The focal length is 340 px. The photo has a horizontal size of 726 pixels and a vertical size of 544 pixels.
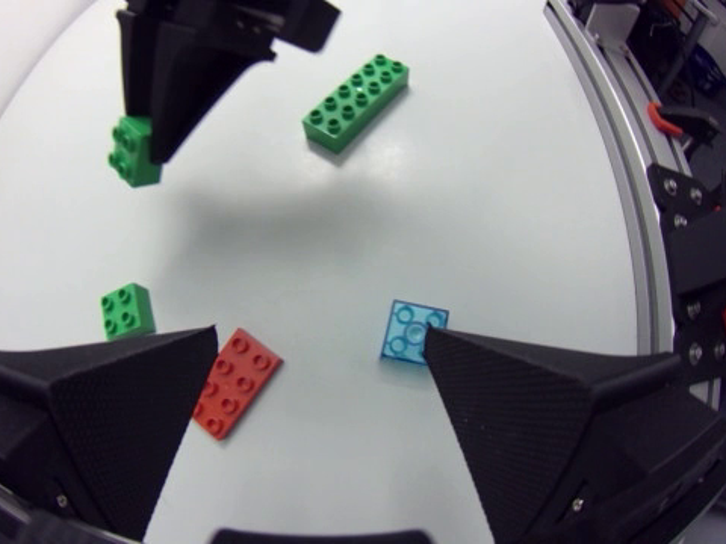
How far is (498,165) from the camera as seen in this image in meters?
0.23

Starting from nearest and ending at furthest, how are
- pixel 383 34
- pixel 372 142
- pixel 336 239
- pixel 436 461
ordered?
pixel 436 461 → pixel 336 239 → pixel 372 142 → pixel 383 34

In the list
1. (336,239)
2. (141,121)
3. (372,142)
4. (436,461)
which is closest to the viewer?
(141,121)

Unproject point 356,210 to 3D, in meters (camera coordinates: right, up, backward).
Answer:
(-0.004, 0.039, -0.218)

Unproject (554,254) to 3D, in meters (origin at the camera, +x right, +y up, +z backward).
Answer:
(0.130, 0.009, -0.207)

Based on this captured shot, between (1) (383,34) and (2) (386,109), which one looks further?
(1) (383,34)

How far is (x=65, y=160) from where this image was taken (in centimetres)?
24.3

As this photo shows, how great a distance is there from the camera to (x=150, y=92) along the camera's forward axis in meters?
0.14

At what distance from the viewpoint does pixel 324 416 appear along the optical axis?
18.1 centimetres

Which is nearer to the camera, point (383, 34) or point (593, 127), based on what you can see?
point (593, 127)

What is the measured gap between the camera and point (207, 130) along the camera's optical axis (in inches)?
9.53

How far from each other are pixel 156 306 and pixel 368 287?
5.55 inches

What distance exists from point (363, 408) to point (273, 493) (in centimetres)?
7.6

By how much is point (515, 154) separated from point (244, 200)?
20.1cm

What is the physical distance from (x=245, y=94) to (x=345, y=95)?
95 mm

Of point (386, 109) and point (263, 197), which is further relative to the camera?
point (386, 109)

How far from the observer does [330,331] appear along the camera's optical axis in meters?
0.20

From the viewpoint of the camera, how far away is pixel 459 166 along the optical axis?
0.23 meters

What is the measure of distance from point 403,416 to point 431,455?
0.099 feet

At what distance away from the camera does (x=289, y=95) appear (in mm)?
250

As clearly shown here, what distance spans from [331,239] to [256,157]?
8.8 cm

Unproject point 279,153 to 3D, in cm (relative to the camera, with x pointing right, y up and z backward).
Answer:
(-6.0, 8.6, -23.2)

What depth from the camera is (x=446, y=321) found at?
0.580 ft
